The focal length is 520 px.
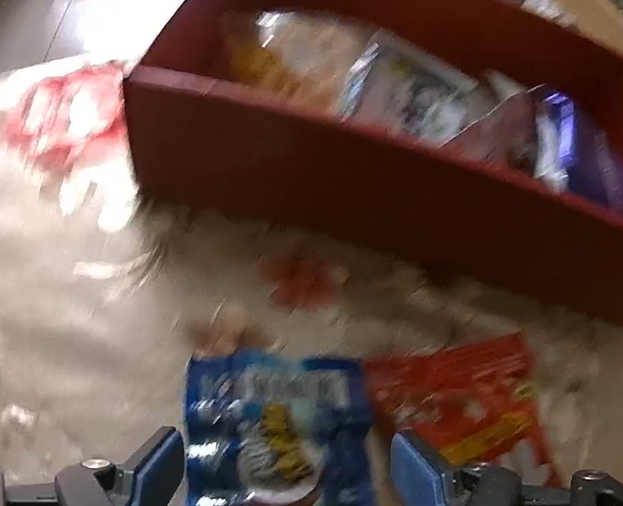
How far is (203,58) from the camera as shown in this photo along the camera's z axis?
25.5cm

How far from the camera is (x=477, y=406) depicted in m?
0.185

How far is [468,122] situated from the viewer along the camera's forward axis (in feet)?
0.768

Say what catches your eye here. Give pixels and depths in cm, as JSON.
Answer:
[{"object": "blue packet", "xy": [280, 462], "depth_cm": 12.9}]

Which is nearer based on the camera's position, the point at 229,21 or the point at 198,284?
the point at 198,284

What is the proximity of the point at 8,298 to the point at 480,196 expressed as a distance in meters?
0.194

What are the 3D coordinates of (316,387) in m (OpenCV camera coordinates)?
(0.002, 0.039, 0.145)

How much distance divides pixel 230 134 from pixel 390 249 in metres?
0.089

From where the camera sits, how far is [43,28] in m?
0.733

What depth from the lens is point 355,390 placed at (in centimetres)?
14.8

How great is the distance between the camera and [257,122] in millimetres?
183

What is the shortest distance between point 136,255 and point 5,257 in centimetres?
6.0

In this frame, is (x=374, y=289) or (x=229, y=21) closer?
(x=374, y=289)

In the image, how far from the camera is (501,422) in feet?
0.595

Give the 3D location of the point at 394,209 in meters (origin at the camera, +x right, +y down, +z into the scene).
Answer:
(0.034, -0.018, 0.209)

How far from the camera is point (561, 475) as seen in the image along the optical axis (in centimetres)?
19.3

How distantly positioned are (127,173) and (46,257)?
57 millimetres

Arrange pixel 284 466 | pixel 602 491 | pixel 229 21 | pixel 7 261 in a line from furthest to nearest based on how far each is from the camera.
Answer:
pixel 229 21, pixel 7 261, pixel 284 466, pixel 602 491
